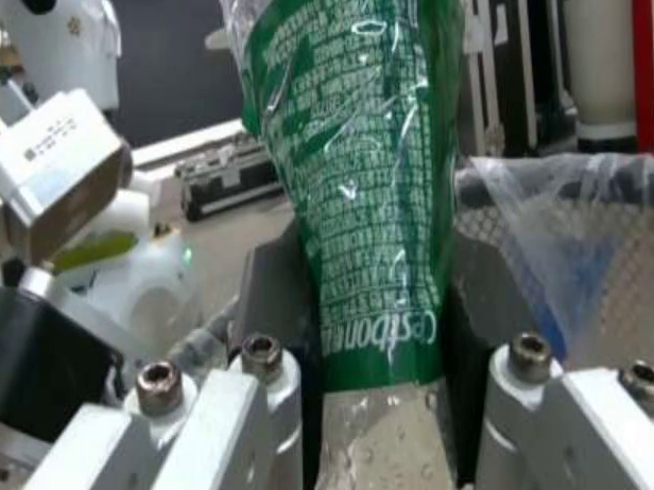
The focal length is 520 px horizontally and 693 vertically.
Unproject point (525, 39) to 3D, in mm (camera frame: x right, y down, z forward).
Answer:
(744, -580, 1945)

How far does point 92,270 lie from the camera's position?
1153 millimetres

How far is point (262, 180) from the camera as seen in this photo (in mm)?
2946

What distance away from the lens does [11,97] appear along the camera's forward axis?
4.367 ft

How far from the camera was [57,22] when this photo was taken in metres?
1.142

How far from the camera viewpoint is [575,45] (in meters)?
2.042

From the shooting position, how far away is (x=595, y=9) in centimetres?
192.2

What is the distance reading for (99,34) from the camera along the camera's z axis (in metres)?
1.211

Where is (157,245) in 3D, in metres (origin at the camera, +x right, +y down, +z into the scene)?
(-0.406, 0.000, 1.237)

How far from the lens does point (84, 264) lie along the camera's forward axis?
115.2cm
